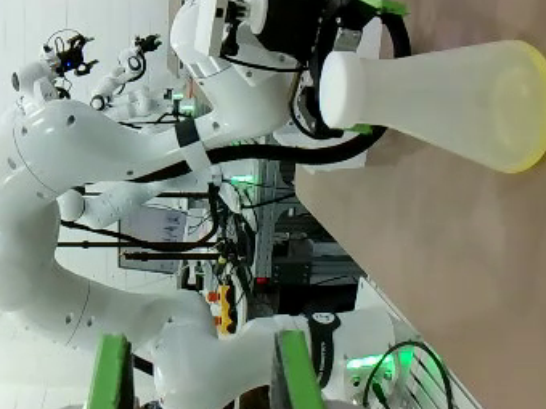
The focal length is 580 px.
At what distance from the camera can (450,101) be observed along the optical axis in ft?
1.280

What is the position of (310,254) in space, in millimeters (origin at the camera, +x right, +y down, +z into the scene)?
(150, 193, 2264)

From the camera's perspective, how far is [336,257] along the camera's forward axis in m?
2.300

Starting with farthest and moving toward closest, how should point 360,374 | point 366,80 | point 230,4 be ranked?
point 360,374 > point 230,4 > point 366,80

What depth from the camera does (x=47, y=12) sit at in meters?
4.233

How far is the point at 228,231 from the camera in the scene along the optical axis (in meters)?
2.400

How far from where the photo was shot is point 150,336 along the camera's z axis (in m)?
0.853

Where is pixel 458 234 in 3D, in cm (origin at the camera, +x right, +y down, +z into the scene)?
(17.9, 2.8, 53.9)

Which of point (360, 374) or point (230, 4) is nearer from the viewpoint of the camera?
point (230, 4)

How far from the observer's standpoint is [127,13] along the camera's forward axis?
4.448 m

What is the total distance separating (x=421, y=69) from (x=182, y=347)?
57.3 cm

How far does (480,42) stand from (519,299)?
227 millimetres

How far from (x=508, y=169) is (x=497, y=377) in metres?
0.177

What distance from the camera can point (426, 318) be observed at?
59.3cm

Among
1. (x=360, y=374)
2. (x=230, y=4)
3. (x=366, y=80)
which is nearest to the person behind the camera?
(x=366, y=80)

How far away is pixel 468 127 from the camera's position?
1.312 ft

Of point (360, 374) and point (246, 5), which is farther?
point (360, 374)

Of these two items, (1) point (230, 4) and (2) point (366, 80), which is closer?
(2) point (366, 80)

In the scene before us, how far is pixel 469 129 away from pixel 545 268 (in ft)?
0.406

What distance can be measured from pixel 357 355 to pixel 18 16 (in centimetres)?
428.4

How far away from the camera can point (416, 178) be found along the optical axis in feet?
2.029

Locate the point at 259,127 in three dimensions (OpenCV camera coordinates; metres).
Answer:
(-0.014, -0.083, 0.624)

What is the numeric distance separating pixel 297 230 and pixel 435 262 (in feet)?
5.514
